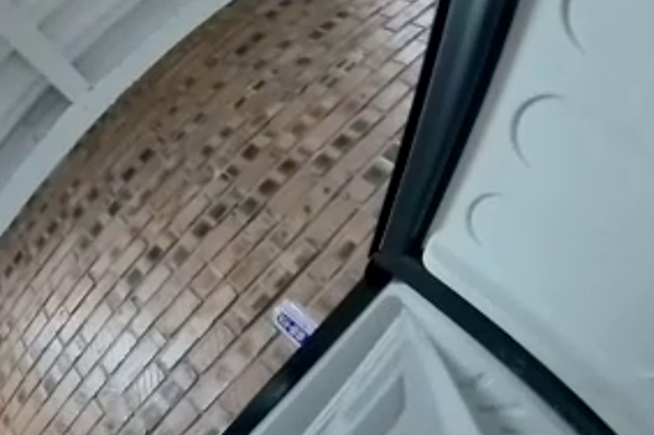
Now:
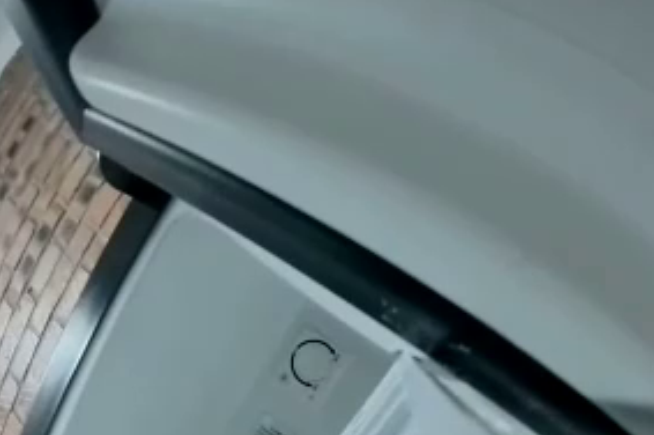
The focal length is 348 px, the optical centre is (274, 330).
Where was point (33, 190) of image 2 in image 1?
[147, 215]
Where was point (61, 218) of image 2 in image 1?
[173, 244]
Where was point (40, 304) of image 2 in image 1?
[143, 312]
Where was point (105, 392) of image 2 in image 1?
[321, 378]
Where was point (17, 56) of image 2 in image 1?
[135, 90]
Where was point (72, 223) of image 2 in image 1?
[185, 251]
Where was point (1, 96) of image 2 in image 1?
[116, 121]
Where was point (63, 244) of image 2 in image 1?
[173, 266]
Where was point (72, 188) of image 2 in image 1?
[187, 221]
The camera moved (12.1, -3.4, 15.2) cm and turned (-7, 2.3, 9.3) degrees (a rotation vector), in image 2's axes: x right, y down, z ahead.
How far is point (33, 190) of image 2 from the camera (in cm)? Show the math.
Match in image 1: (147, 215)
Lens distortion: too large to triangulate
Depth by eye ≈ 67.7 cm
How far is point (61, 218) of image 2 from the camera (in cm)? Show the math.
Match in image 1: (173, 244)
Lens distortion: too large to triangulate
Depth by eye ≈ 64.1 cm
